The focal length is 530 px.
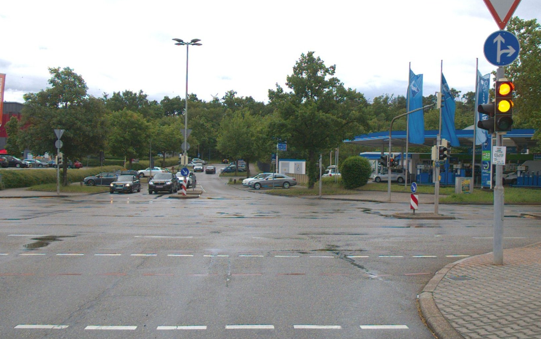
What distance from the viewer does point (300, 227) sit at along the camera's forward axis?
53.2ft

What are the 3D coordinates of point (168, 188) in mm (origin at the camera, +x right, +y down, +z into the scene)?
(-8025, 1389, 42062)

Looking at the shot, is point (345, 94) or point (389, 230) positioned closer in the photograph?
point (389, 230)

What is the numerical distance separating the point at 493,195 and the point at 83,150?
32.9 meters

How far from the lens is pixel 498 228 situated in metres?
16.7

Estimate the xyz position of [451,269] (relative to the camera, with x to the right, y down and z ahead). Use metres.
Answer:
(3.00, 1.57, 8.78)

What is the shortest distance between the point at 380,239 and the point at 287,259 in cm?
407

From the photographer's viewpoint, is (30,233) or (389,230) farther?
(389,230)

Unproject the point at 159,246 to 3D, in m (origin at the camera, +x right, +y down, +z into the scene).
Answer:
(-2.42, 1.60, 11.64)

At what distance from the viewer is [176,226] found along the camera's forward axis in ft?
52.7

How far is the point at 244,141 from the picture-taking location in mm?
69065

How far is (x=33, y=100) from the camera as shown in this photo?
4376 centimetres

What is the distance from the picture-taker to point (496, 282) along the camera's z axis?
295 inches

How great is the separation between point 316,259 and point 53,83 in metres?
40.1

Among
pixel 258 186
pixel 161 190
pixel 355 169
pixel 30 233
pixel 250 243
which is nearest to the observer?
pixel 250 243

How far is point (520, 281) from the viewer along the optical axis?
7496 millimetres

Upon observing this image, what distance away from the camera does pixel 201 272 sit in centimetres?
846

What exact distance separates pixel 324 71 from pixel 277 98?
520cm

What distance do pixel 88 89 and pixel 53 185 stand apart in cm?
832

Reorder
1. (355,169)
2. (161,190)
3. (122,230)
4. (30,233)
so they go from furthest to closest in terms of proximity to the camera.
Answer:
(355,169) > (161,190) > (122,230) > (30,233)

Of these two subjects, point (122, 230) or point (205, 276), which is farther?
point (122, 230)

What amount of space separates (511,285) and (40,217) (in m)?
16.0

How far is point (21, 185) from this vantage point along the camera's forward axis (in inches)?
1823
